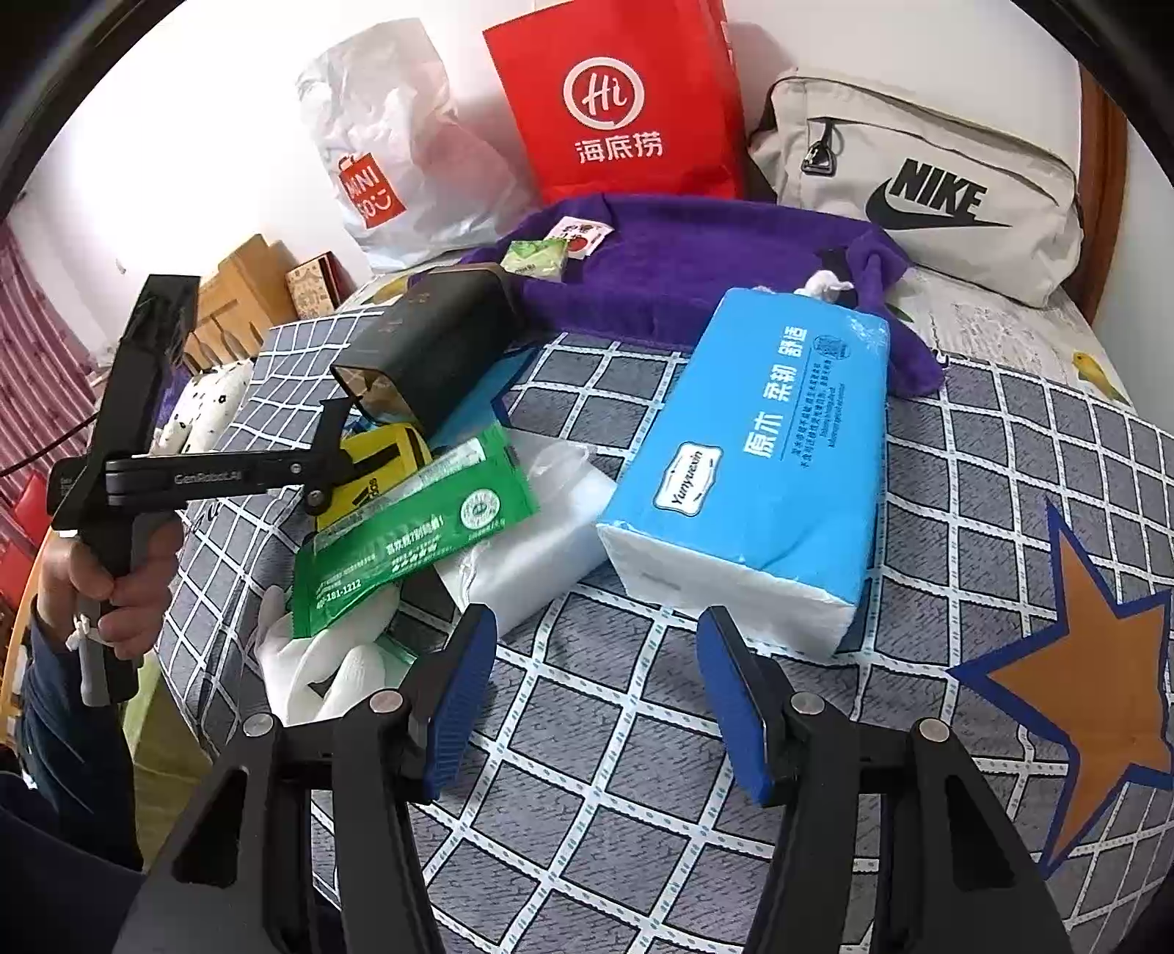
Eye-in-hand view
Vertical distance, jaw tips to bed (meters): 0.050
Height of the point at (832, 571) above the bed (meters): 0.054
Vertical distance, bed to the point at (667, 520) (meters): 0.055
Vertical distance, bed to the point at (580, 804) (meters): 0.000
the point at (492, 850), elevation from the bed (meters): 0.000
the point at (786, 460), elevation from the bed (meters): 0.057
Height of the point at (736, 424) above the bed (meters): 0.057
